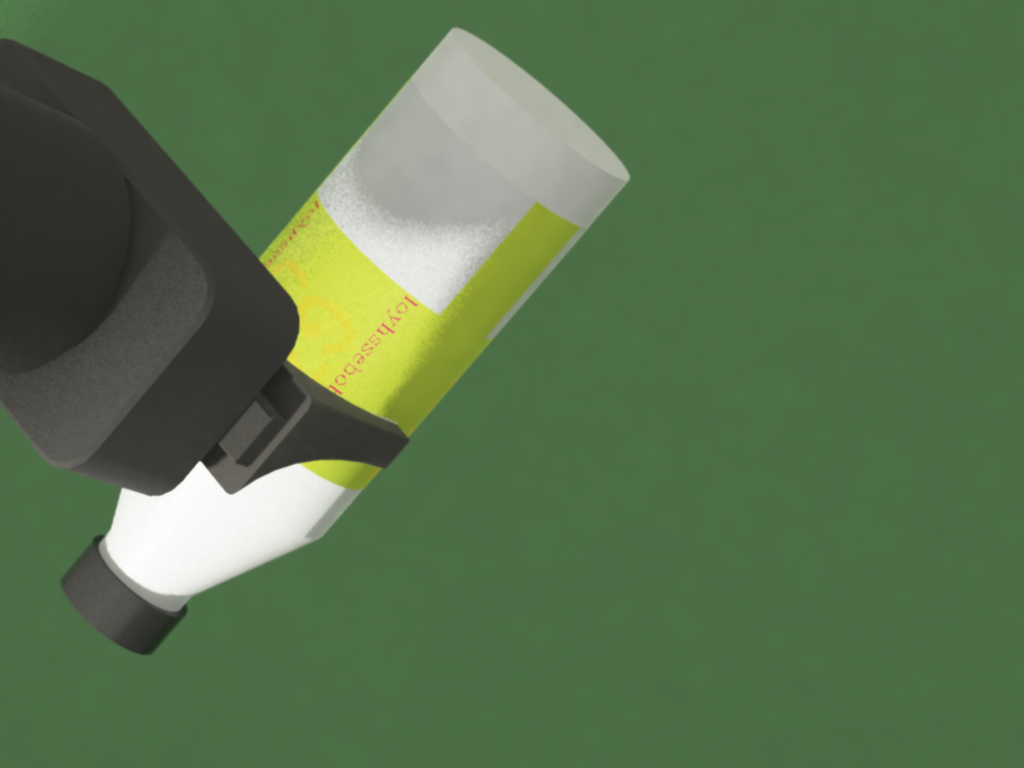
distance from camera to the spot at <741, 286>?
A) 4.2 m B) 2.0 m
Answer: B
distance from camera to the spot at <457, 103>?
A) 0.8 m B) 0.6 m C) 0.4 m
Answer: A
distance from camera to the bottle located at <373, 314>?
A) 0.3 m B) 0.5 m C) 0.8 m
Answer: C
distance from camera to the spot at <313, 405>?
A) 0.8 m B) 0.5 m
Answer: A
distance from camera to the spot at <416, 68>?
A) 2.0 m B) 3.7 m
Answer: A
